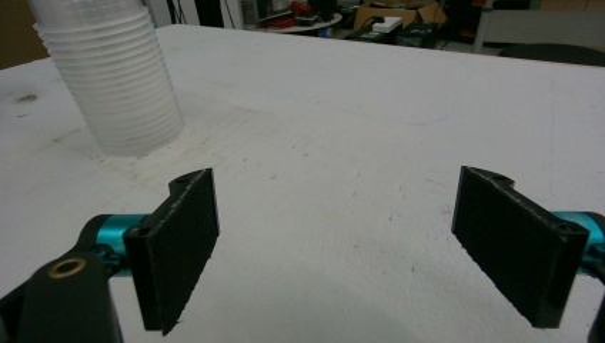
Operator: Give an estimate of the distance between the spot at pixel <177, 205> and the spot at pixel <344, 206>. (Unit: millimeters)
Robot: 122 millimeters.
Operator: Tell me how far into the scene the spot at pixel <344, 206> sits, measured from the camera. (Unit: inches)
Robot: 7.2 inches.
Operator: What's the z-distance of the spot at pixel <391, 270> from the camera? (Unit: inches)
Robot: 5.8 inches.
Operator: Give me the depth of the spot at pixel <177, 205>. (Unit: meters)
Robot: 0.075 meters.
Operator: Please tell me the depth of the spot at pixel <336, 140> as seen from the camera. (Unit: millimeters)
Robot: 240 millimeters.
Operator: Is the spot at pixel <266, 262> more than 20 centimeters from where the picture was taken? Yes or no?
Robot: No.
